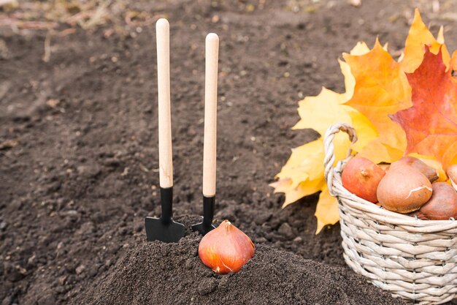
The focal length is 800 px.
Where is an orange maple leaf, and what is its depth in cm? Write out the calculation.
Pixel: (379, 92)
Opposite edges: (369, 51), (398, 149)
Size in pixels = √((398 − 369)² + (149 − 51)²) = 102 px
Physical size ≈ 8.5 cm
Distance from the camera = focal length × physical size / size in pixels = 800 × 8.5 / 102 = 66.7 cm
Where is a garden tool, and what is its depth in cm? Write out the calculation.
Pixel: (164, 145)
Opposite edges: (162, 18), (164, 240)
Size in pixels = √((164 − 162)² + (240 − 18)²) = 222 px
Physical size ≈ 17.2 cm
Distance from the camera = focal length × physical size / size in pixels = 800 × 17.2 / 222 = 62.0 cm
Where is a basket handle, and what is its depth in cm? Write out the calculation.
Pixel: (332, 149)
Opposite edges: (330, 194), (342, 123)
Size in pixels = √((342 − 330)² + (194 − 123)²) = 72 px
Physical size ≈ 5.6 cm
Distance from the camera = focal length × physical size / size in pixels = 800 × 5.6 / 72 = 62.2 cm
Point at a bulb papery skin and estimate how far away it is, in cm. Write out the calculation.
Pixel: (225, 249)
Opposite edges: (198, 252), (253, 245)
Size in pixels = √((253 − 198)² + (252 − 245)²) = 55 px
Physical size ≈ 4.1 cm
Distance from the camera = focal length × physical size / size in pixels = 800 × 4.1 / 55 = 59.6 cm
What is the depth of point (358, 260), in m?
0.648
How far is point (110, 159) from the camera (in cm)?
85.2
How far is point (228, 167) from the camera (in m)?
0.838
